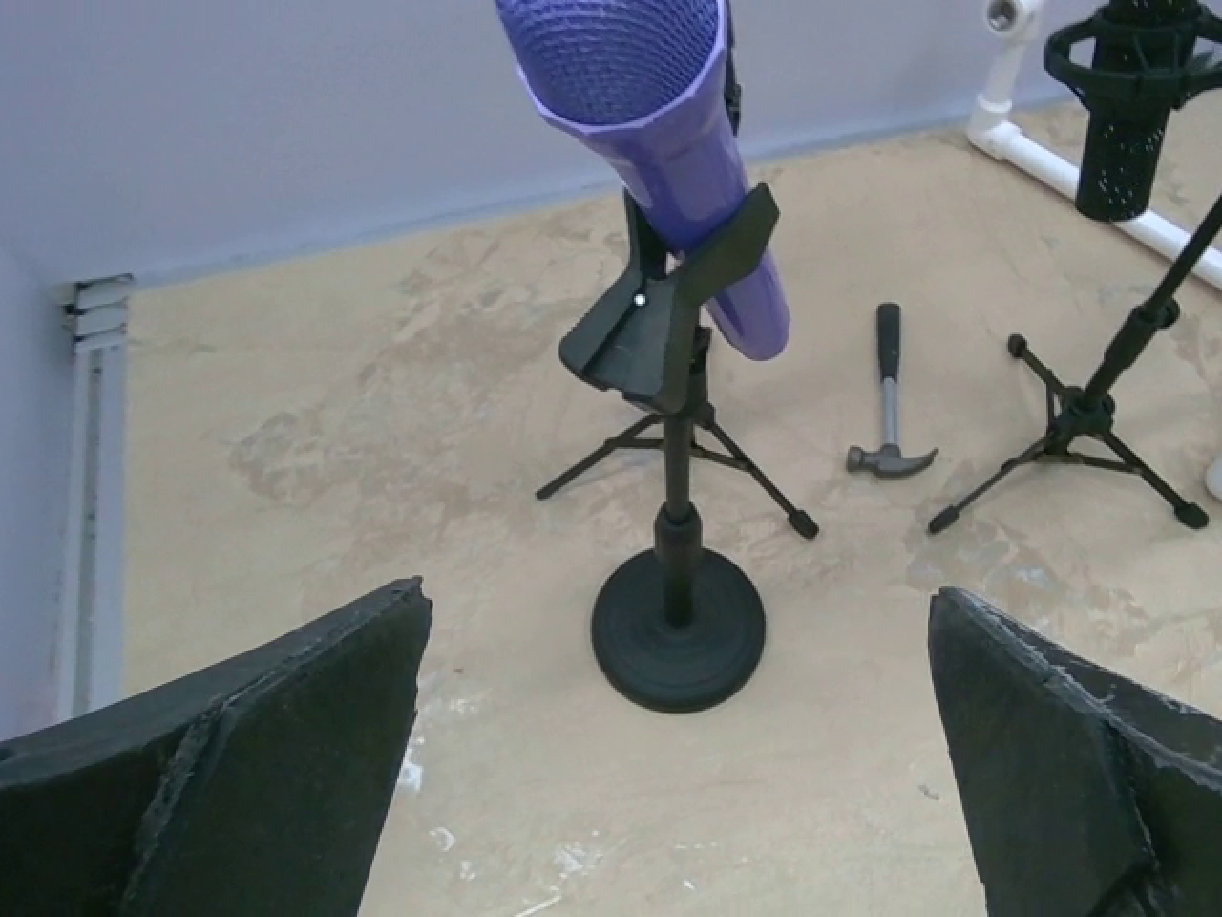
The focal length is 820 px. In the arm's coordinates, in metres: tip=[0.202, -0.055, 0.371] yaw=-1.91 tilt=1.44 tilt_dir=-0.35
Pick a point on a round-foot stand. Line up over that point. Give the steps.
Round-foot stand: pixel (678, 667)
Going straight down, the gripper lands at: (685, 884)
Offset right in the image ≈ -0.006 m
Offset up in the image ≈ 0.117 m
Image right, in the arm's axes = (cos(yaw), sin(yaw)) = (cos(-1.91), sin(-1.91)) = (-0.333, -0.943)
Image up, in the arm's axes = (-sin(yaw), cos(yaw)) = (0.943, -0.333)
Move = offset right × image right + offset up × image up = -0.006 × (-0.333, -0.943) + 0.117 × (0.943, -0.333) = (0.112, -0.033) m
Target = tip + move = (0.202, -0.055) + (0.112, -0.033) = (0.314, -0.088) m
Length of the move = √(0.112² + (-0.033)²) = 0.117 m
Lined up before the move (within 0.02 m)? 0.117 ≥ 0.02, so no
